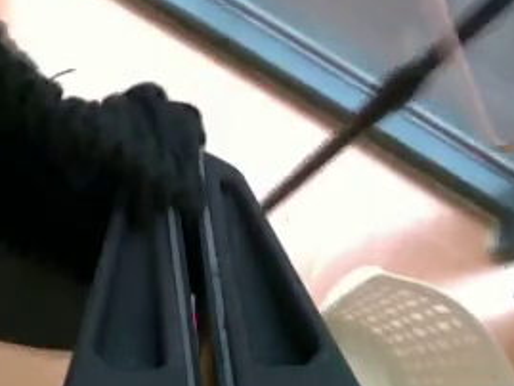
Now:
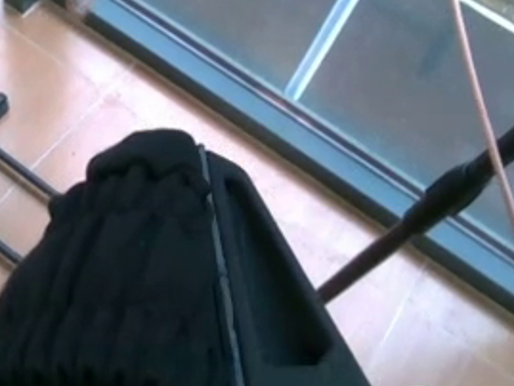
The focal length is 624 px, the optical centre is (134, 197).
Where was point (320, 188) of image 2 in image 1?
[273, 86]
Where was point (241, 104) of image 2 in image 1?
[192, 6]
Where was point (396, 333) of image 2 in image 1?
[352, 219]
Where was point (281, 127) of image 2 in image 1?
[233, 28]
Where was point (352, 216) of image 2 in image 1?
[305, 111]
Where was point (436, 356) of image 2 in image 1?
[386, 236]
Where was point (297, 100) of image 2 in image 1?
out of view
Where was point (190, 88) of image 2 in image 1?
out of view
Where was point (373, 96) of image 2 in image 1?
out of view
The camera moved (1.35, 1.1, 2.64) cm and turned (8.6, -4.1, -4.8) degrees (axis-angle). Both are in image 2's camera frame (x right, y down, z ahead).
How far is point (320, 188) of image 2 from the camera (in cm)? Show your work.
Same point in image 1: (273, 86)
Lens distortion: small
With the camera's turn undone = (273, 86) rotated by (-8.6, 4.1, 4.8) degrees = (323, 193)
Shift in y = 193 - 188 = 5 px, too small to triangulate
Estimated depth: about 129.8 cm
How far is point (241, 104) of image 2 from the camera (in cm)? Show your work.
Same point in image 1: (192, 6)
Lens distortion: small
With the camera's turn undone = (192, 6) rotated by (-8.6, 4.1, 4.8) degrees = (246, 110)
Shift in y = 110 - 104 = 6 px, too small to triangulate
Estimated depth: about 130.7 cm
